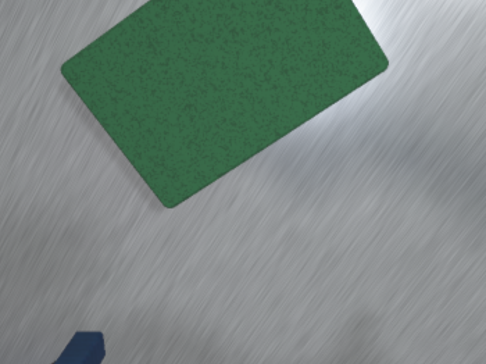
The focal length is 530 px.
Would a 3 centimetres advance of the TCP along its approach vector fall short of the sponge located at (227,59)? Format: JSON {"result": true}
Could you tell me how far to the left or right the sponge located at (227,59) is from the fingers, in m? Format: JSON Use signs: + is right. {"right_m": -0.025}
